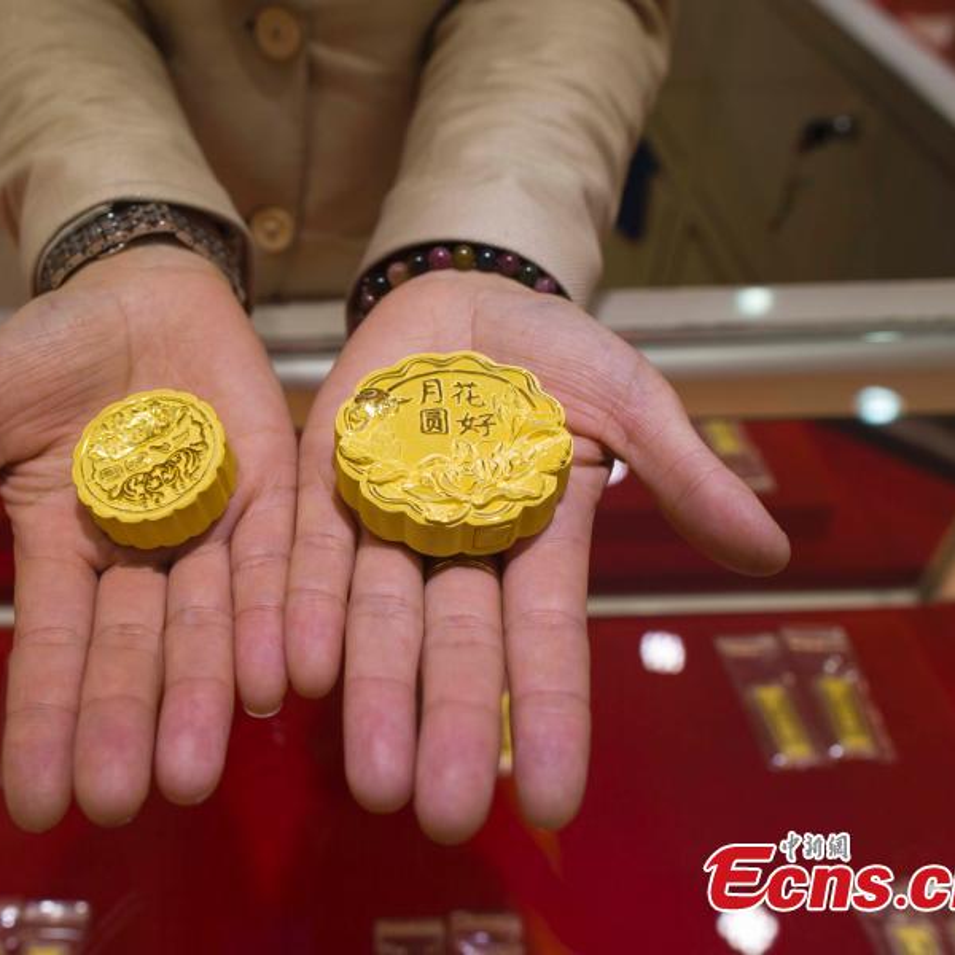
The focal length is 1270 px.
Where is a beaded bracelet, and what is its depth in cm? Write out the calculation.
Position in the image: (441, 263)
Edges: (358, 282), (541, 266)
Size in pixels = √((541 − 358)² + (282 − 266)²) = 184 px
Real size ≈ 5.6 cm
Depth = focal length × real size / size in pixels = 1270 × 5.6 / 184 = 38.7 cm
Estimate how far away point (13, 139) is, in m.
0.401
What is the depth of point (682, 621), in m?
0.428
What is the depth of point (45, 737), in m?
0.306
